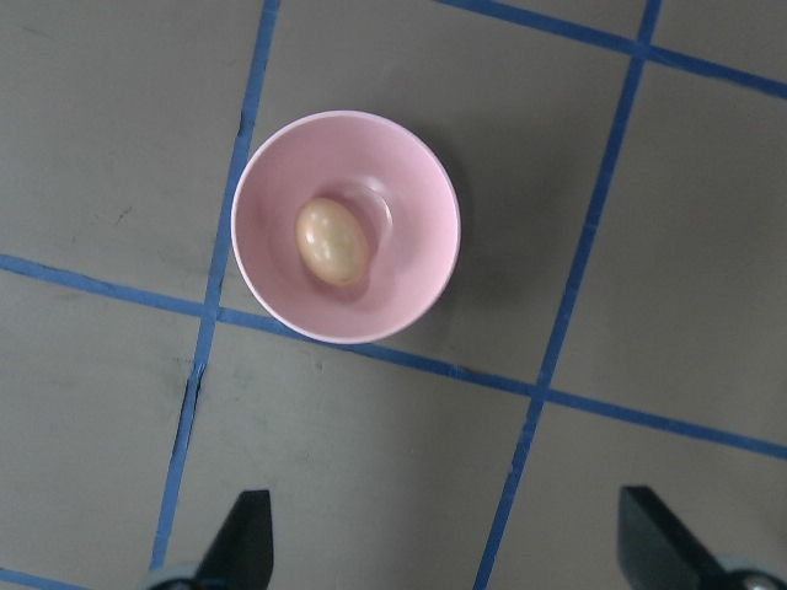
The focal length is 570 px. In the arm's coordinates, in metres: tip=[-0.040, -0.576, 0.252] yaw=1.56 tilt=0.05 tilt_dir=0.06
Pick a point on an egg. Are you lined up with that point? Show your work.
Egg: at (328, 234)
Where the gripper would land: (413, 326)
Error right in the image ≈ -0.055 m
Error up in the image ≈ 0.066 m
Image right, in the arm's axes = (cos(yaw), sin(yaw)) = (cos(1.56), sin(1.56)) = (0.011, 1.000)
Image up, in the arm's axes = (-sin(yaw), cos(yaw)) = (-1.000, 0.011)
Move = error right × image right + error up × image up = -0.055 × (0.011, 1.000) + 0.066 × (-1.000, 0.011) = (-0.067, -0.054) m
New position = tip + move = (-0.040, -0.576) + (-0.067, -0.054) = (-0.107, -0.630) m
Length of the move = √((-0.067)² + (-0.054)²) = 0.086 m
Lined up (within 0.02 m)? 0.086 ≥ 0.02, so no
